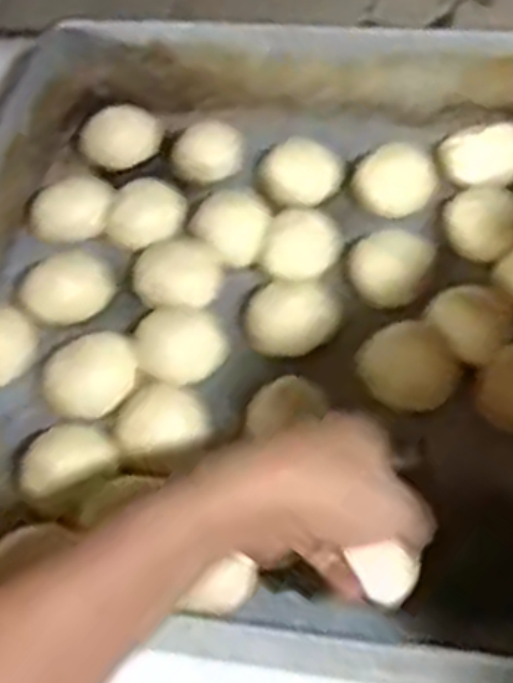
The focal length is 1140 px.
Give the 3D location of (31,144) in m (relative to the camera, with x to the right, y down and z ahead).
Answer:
(-0.153, -0.134, 0.770)

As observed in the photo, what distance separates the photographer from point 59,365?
68.6 centimetres

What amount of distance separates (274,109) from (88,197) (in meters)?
0.156

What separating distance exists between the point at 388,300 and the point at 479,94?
0.174 meters

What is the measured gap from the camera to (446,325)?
65.6 cm

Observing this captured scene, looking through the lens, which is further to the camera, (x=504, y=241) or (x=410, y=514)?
(x=504, y=241)

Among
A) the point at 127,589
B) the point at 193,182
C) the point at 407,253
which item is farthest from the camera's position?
the point at 193,182

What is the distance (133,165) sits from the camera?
0.813 m

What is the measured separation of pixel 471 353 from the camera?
25.76 inches

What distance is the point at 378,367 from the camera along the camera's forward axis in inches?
26.08

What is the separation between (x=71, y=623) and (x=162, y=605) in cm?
4.1

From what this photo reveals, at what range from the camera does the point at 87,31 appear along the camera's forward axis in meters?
0.779

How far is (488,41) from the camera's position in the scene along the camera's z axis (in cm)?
72.7

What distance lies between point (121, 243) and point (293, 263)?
0.112 metres

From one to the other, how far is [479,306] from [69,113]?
332 millimetres

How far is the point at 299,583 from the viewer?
24.13 inches

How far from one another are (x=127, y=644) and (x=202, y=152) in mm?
402

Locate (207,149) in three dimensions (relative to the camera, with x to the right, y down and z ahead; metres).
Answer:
(-0.034, -0.133, 0.779)

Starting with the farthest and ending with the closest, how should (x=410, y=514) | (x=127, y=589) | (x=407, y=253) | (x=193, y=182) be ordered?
(x=193, y=182) > (x=407, y=253) > (x=410, y=514) > (x=127, y=589)

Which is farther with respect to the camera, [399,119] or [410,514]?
[399,119]

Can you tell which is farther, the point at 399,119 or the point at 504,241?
the point at 399,119

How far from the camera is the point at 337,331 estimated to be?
690mm

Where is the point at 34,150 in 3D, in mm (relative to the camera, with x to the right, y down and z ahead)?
(-151, -131, 773)
